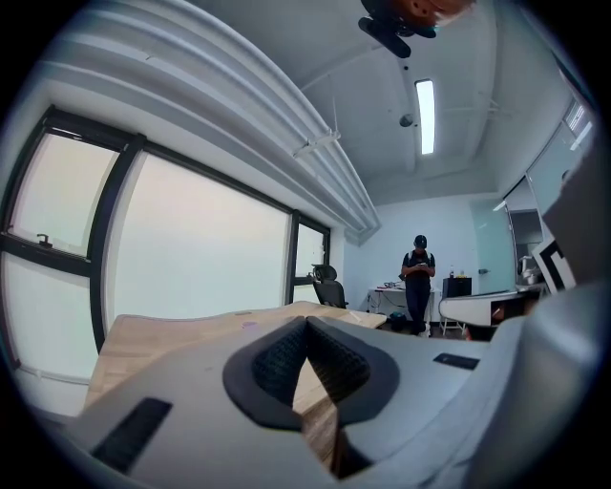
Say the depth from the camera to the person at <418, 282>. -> 66.2 inches.
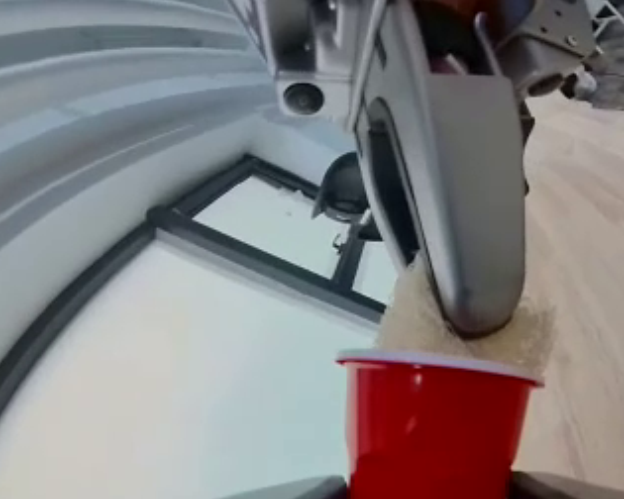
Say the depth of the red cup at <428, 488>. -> 2.1 inches.
